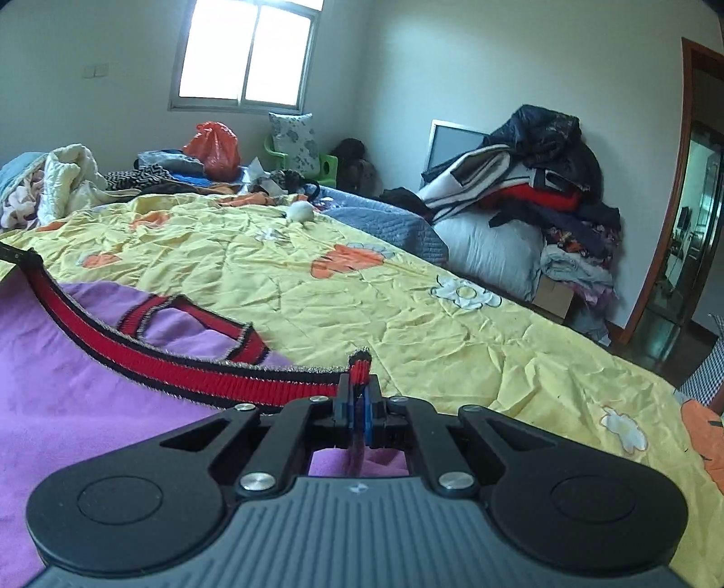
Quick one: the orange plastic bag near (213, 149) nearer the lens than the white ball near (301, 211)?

no

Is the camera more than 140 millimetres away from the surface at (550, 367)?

yes

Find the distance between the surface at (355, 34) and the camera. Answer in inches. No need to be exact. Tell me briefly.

The surface at (355, 34) appears at a camera distance of 94 inches.

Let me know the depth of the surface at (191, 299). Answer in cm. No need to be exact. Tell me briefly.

The camera sees the surface at (191, 299) at a depth of 36 centimetres.

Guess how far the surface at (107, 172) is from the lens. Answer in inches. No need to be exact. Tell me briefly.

The camera is separated from the surface at (107, 172) by 63 inches.

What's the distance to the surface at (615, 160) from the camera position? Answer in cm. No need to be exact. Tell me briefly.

The estimated depth of the surface at (615, 160) from the camera is 145 centimetres.

